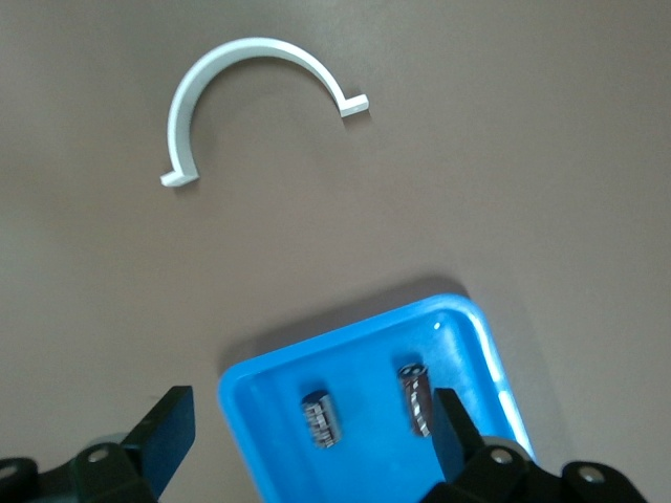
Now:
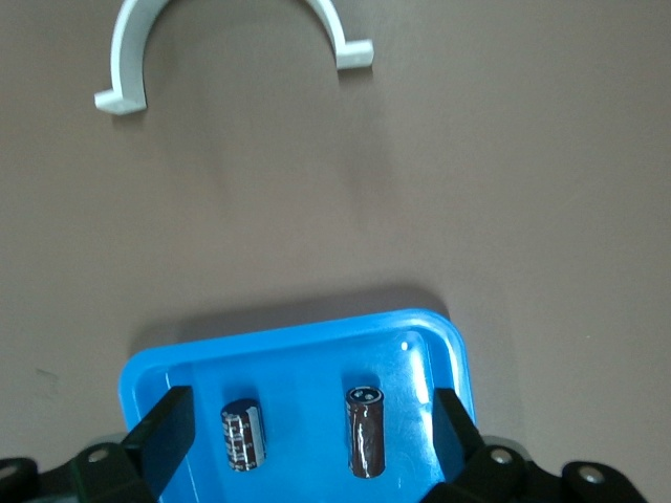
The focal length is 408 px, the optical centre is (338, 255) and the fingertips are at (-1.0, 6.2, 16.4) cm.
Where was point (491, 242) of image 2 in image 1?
[492, 230]
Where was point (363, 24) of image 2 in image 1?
[355, 79]
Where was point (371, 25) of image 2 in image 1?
[362, 78]
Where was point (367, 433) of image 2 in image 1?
[419, 400]
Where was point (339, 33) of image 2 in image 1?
[338, 93]
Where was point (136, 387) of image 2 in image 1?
[231, 397]
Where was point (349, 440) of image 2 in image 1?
[406, 409]
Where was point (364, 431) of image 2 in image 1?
[416, 399]
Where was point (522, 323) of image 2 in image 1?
[531, 290]
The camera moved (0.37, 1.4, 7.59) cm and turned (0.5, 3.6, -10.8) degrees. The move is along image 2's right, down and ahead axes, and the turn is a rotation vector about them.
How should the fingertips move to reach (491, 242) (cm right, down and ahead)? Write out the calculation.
Match in image 1: (492, 230)
Lens distortion: small
Corrected for the turn = (492, 230) rotated by (-0.5, -3.6, 10.8) degrees = (465, 260)
Disparity in x = 465 - 491 = -26 px
Pixels from centre = 465 - 338 = 127 px
Depth = (focal length * move right - pixels from centre * move ahead) / disparity = (408 * 0.37 - 127 * 7.59) / (-26) = (150.96 - 963.93) / (-26) = -812.97 / (-26) = 31.3 cm
Right of the camera = (x - centre x) * depth / focal length = (491 - 338) * 31.3 / 408 = 11.7 cm
Down from the camera = (y - centre y) * depth / focal length = (242 - 255) * 31.3 / 408 = -1.0 cm
From the fingertips = (right, down, depth) - fingertips = (11.7, -1.0, 31.3) - (-1.0, 6.2, 16.4) = (12.7, -7.2, 14.9) cm
Between the fingers? no
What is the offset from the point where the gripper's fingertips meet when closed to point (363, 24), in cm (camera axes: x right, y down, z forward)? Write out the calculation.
Match in image 1: (355, 79)
Lens distortion: small
Corrected for the turn = (355, 79) rotated by (-0.5, -3.6, 10.8) degrees = (362, 88)
Disparity in y = 88 - 24 = 64 px
Pixels from centre = 88 - 255 = -167 px
Depth = (focal length * move down - pixels from centre * move ahead) / disparity = (408 * 1.4 - (-167) * 7.59) / 64 = (571.2 - (-1267.53)) / 64 = 1838.73 / 64 = 28.7 cm
Right of the camera: about 1.7 cm
Down from the camera: about -16.4 cm
From the fingertips = (right, down, depth) - fingertips = (1.7, -16.4, 28.7) - (-1.0, 6.2, 16.4) = (2.7, -22.6, 12.3) cm
Between the fingers? no
